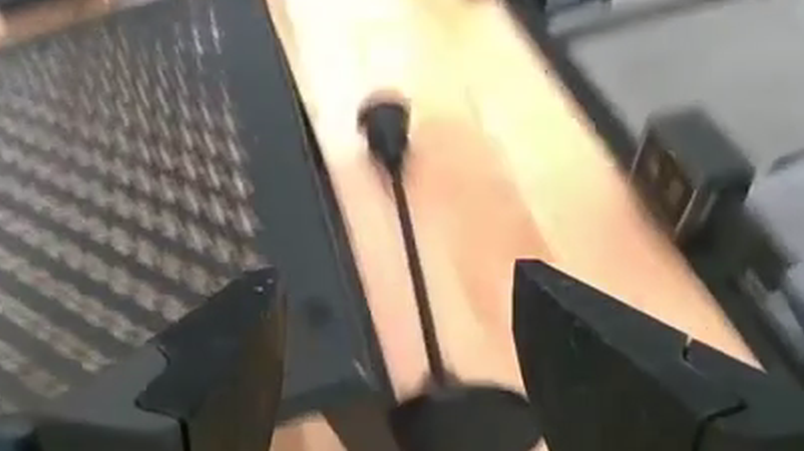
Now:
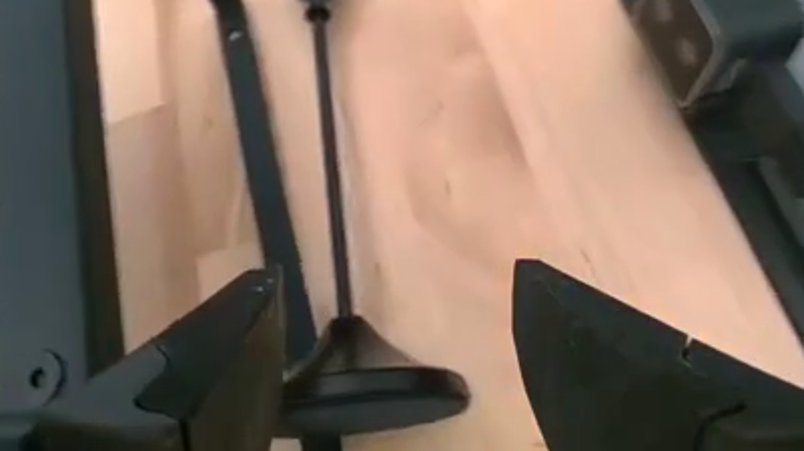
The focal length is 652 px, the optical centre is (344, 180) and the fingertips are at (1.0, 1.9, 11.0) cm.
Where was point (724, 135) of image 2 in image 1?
[710, 258]
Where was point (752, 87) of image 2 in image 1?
[725, 217]
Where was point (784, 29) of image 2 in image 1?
[740, 170]
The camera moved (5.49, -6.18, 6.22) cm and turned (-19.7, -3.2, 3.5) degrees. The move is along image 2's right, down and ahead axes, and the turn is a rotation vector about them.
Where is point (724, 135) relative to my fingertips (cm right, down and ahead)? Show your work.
Match in image 1: (710, 258)
Lens distortion: small
Corrected for the turn = (710, 258) rotated by (19.7, 3.2, -3.5) degrees = (767, 4)
Disparity in y = 4 - 135 = -131 px
Pixels from centre = 4 - 180 = -176 px
Depth = (focal length · move down - pixels from centre · move ahead) / disparity = (652 · (-6.18) - (-176) · 6.22) / (-131) = (-4029.36 - (-1094.72)) / (-131) = -2934.64 / (-131) = 22.4 cm
Right of the camera ≈ 13.2 cm
Down from the camera ≈ -1.6 cm
Offset = (right, down, depth) - fingertips = (13.2, -1.6, 22.4) - (1.0, 1.9, 11.0) = (12.2, -3.5, 11.4) cm
Would the fingertips close on that exact spot? no
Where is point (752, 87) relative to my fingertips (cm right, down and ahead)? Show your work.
Match in image 1: (725, 217)
Lens distortion: small
Corrected for the turn = (725, 217) rotated by (19.7, 3.2, -3.5) degrees = (790, -43)
Disparity in y = -43 - 87 = -130 px
Pixels from centre = -43 - 180 = -223 px
Depth = (focal length · move down - pixels from centre · move ahead) / disparity = (652 · (-6.18) - (-223) · 6.22) / (-130) = (-4029.36 - (-1387.06)) / (-130) = -2642.3 / (-130) = 20.3 cm
Right of the camera ≈ 12.9 cm
Down from the camera ≈ -2.9 cm
Offset = (right, down, depth) - fingertips = (12.9, -2.9, 20.3) - (1.0, 1.9, 11.0) = (11.9, -4.8, 9.3) cm
Would the fingertips close on that exact spot? no
